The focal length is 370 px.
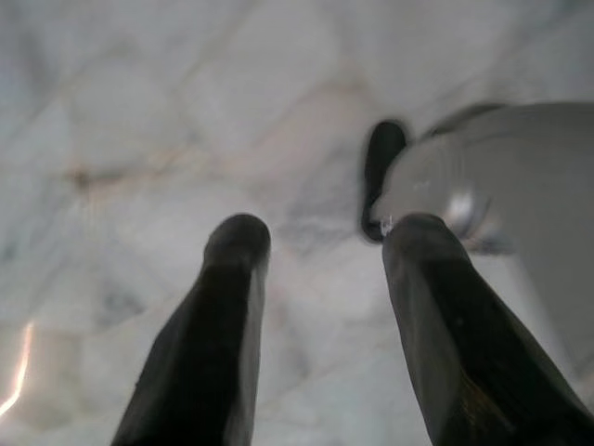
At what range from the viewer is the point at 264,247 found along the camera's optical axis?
9.6cm

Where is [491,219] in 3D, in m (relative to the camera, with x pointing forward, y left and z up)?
(0.191, -0.102, 0.003)

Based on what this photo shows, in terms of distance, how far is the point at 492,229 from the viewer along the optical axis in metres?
0.19

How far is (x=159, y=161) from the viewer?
0.57 m

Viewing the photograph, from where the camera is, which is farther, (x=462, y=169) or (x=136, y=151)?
(x=136, y=151)

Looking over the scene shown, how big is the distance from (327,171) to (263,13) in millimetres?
238

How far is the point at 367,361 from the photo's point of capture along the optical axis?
651 mm

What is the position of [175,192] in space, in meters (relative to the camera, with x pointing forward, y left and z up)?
(0.588, 0.191, 0.052)

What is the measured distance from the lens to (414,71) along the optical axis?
0.52m

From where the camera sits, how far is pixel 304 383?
66.9cm

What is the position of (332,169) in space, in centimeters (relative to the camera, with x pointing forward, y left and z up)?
(56.4, -5.6, 8.5)

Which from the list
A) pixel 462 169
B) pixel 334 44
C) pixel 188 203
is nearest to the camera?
pixel 462 169

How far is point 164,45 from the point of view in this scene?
52.4 cm

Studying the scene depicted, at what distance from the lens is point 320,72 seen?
1.720 ft

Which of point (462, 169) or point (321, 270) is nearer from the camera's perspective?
point (462, 169)

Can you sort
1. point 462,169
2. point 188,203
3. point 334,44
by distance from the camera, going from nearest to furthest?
point 462,169, point 334,44, point 188,203

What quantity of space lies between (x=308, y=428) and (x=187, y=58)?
0.68 meters

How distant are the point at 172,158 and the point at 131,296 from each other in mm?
258

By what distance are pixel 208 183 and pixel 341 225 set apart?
0.719 feet

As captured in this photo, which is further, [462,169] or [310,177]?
[310,177]

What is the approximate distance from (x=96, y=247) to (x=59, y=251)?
0.07m

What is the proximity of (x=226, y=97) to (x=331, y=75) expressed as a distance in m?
0.16

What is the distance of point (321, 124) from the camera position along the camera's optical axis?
1.789 ft
